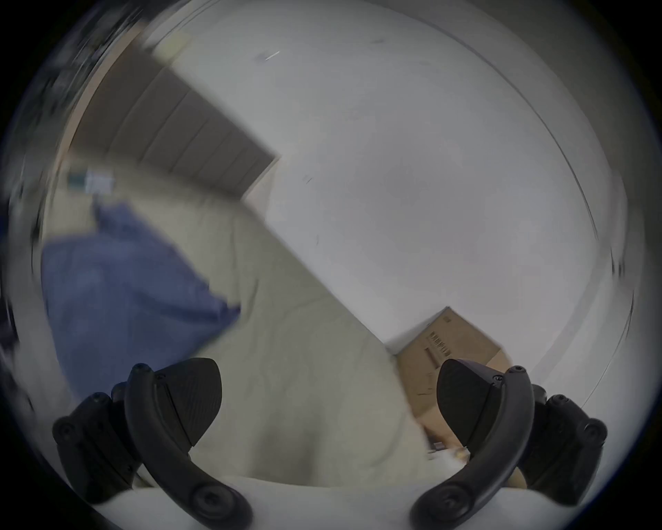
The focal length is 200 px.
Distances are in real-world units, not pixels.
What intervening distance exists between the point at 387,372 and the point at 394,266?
63.0 centimetres

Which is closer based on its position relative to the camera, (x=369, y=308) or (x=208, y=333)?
(x=208, y=333)

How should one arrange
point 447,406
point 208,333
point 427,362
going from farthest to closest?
point 427,362
point 208,333
point 447,406

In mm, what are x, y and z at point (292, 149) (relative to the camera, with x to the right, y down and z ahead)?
(-268, -795, 1179)

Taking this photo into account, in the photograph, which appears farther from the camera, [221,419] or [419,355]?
[419,355]

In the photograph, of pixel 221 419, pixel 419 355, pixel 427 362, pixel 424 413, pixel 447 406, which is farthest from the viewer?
pixel 419 355

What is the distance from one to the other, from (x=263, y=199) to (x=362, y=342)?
1.092 meters

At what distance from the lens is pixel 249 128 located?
1.196 meters

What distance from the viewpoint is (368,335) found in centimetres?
109.4

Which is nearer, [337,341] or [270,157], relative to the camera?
[337,341]

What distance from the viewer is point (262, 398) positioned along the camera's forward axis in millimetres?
311

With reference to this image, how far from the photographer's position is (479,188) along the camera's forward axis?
103.7cm

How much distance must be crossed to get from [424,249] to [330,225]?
2.016ft

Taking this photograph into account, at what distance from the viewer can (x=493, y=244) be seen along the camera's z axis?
3.489ft

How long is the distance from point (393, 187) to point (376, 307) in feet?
2.522

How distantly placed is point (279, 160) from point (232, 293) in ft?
3.514

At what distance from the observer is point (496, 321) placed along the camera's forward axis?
3.626 ft

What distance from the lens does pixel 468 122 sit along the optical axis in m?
0.972

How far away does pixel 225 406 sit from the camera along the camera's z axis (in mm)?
242

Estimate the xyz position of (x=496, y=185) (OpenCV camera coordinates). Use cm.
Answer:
(119.0, -58.0, 100.6)

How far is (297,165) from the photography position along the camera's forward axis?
118.9 centimetres

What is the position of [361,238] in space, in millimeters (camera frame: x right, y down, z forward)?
(185, -170, 1191)

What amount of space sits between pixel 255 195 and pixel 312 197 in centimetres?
41.7
